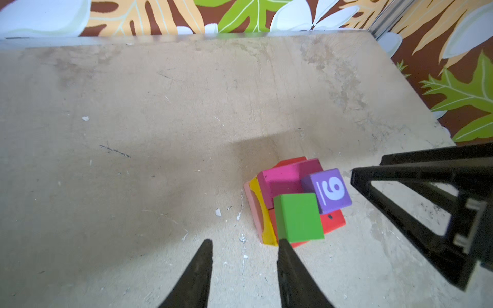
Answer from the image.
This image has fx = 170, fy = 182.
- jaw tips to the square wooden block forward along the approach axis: 28 mm.
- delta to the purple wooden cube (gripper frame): 68 mm right, 1 mm up and 46 mm forward.
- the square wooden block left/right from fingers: 38 mm right.
